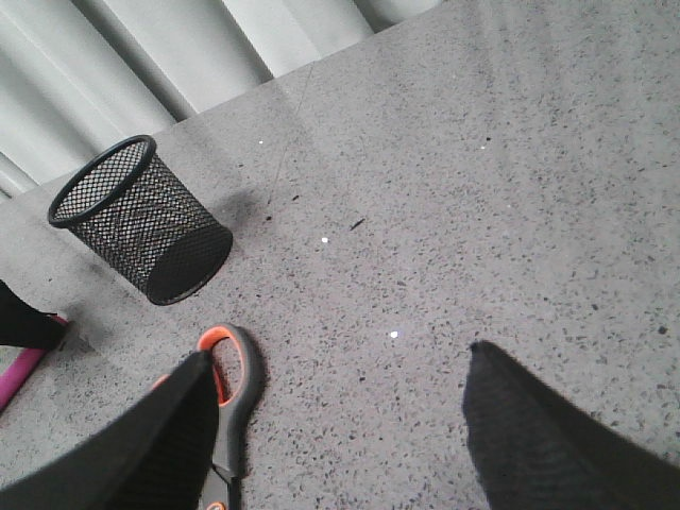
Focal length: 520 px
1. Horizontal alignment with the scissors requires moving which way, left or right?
left
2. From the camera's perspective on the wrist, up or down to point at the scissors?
down
